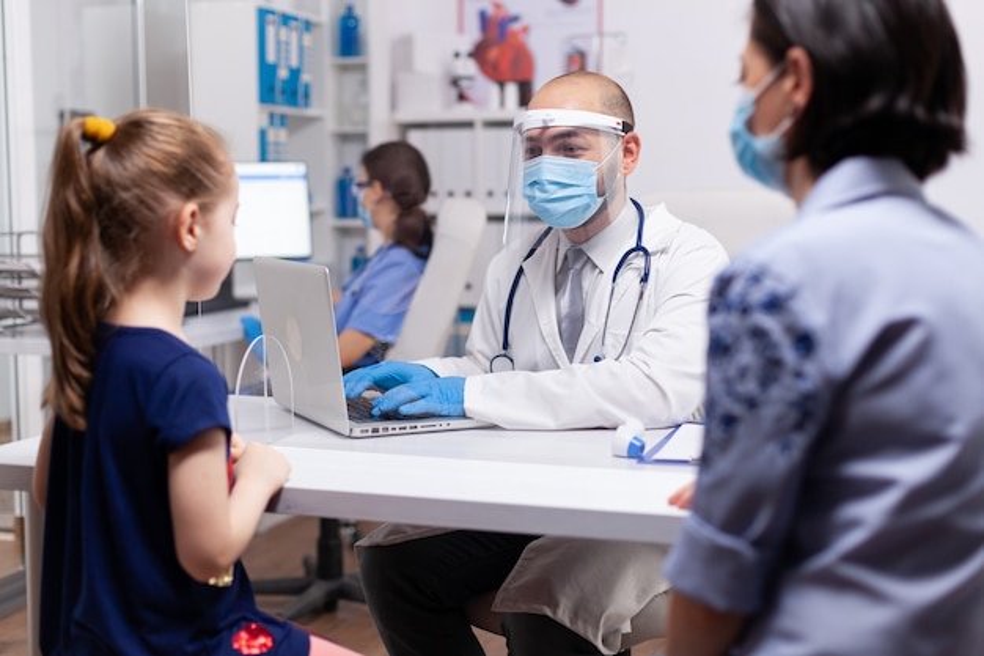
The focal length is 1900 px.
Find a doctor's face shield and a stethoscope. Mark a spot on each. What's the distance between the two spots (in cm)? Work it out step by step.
Doctor's face shield: pixel (561, 170), depth ≈ 353.1 cm
Stethoscope: pixel (642, 288), depth ≈ 347.6 cm
Offset in the image plane ≈ 26.3 cm
Depth offset = 353.1 - 347.6 = 5.5 cm
Distance = √(offset in the image plane² + depth offset²) = √(26.3² + 5.5²) = 26.9 cm
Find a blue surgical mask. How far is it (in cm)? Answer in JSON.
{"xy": [760, 147], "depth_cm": 244.8}
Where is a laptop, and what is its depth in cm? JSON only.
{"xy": [316, 353], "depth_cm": 325.1}
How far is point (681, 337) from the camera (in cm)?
332.6
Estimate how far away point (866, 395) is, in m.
2.22
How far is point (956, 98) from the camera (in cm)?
233.9
